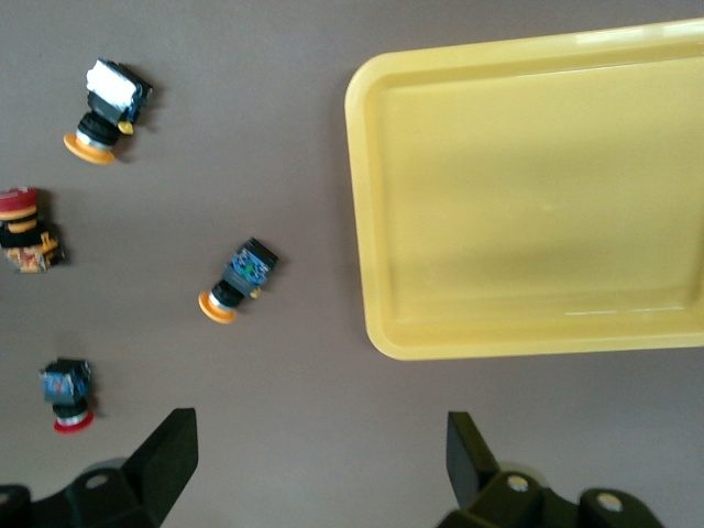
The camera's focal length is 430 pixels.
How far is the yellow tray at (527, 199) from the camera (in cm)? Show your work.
Physical span ≈ 26.4 cm
Edge pixels: (522, 40), (538, 353)
Apparent span = √((538 − 522)² + (353 − 40)²) = 313 px
Distance = focal length × physical span / apparent span = 430 × 26.4 / 313 = 36.3 cm
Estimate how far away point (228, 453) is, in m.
0.497
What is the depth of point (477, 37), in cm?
32.4
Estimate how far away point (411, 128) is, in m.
0.351
